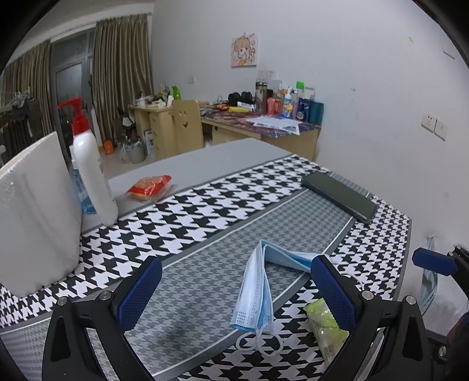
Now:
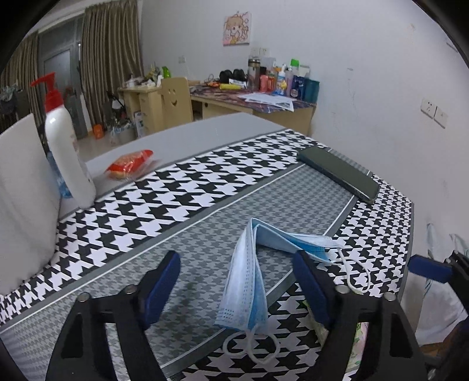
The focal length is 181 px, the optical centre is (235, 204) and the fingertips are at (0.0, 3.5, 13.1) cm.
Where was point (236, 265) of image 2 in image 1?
[248, 277]
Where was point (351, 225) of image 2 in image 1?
[348, 244]
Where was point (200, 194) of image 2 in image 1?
[215, 217]
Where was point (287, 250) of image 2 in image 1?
[290, 266]
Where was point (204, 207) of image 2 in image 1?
[219, 229]
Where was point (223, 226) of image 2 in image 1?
[236, 245]
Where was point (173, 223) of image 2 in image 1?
[193, 243]
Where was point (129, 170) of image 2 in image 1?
[150, 193]
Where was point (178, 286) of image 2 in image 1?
[198, 294]
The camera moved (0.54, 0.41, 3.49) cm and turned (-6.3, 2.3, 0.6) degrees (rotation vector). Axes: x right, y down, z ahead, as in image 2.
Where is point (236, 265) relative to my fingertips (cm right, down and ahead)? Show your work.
Match in image 1: (248, 277)
Lens distortion: too large to triangulate
Estimated depth: about 13.0 cm
Right of the camera: about 0.1 cm
Down from the camera: about 4.6 cm
From the fingertips = (right, down, depth) - fingertips = (0.1, 4.6, 13.0) - (0.0, 3.5, 13.1) = (0.1, 1.1, -0.1) cm
Would closing now pinch that exact spot? maybe
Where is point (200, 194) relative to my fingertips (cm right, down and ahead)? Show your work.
Match in image 1: (215, 217)
Lens distortion: small
With the camera's turn undone = (215, 217) rotated by (6.3, -2.3, -0.6) degrees = (208, 197)
Shift in x = 208 - 200 = 8 px, too small to triangulate
Estimated depth: about 22.7 cm
Right of the camera: about -4.6 cm
Down from the camera: about -1.3 cm
From the fingertips = (right, down, depth) - fingertips = (-4.6, -1.3, 22.7) - (0.0, 3.5, 13.1) = (-4.6, -4.8, 9.6) cm
Would closing now pinch that exact spot? no
